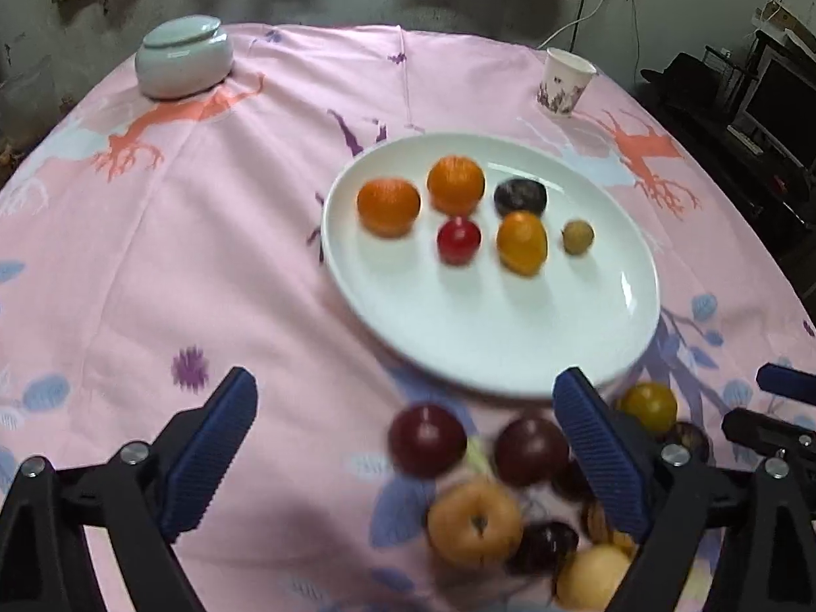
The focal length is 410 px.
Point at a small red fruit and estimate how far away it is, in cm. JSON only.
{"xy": [458, 240], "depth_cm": 27.5}
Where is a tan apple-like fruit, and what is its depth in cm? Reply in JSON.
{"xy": [475, 524], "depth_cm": 15.2}
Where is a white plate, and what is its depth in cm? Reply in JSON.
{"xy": [470, 342], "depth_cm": 24.6}
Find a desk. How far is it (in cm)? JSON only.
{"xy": [141, 250], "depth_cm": 26.1}
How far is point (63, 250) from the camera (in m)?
0.245
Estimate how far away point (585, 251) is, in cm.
30.3
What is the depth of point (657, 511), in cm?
5.5
